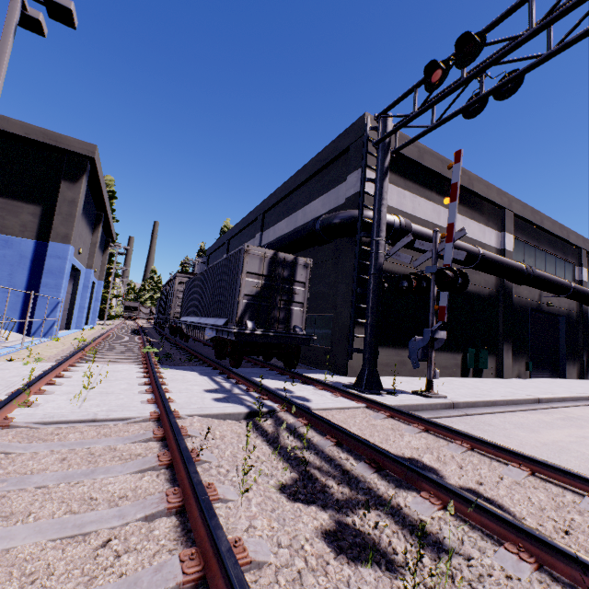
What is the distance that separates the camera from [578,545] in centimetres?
269

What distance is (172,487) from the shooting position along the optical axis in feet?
9.53

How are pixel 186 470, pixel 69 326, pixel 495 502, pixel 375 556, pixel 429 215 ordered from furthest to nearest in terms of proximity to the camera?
pixel 69 326
pixel 429 215
pixel 495 502
pixel 186 470
pixel 375 556

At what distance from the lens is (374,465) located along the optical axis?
145 inches

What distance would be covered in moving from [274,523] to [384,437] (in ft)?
9.95

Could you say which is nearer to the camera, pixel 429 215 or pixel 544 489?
pixel 544 489

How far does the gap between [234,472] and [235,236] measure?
26.8m

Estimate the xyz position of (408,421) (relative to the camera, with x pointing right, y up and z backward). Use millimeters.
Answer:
(2254, -2528, -5840)

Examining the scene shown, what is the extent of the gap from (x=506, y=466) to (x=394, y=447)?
158 centimetres

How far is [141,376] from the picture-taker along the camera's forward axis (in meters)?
7.46

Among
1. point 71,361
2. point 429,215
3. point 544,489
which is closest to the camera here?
point 544,489

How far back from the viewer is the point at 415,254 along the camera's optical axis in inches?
543

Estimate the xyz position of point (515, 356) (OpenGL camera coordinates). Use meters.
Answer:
(13.21, -3.71, -17.58)

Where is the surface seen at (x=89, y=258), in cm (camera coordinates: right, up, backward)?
(-1713, 304, -2464)

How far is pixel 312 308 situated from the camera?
1435 centimetres

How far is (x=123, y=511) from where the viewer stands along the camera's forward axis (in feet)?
8.05

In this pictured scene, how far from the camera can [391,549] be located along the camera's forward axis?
98.6 inches

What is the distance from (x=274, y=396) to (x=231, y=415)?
1.32m

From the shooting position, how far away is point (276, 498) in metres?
2.94

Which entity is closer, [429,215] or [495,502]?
[495,502]

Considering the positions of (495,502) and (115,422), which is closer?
(495,502)

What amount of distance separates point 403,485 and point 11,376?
784cm

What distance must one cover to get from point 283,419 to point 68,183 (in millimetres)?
18170
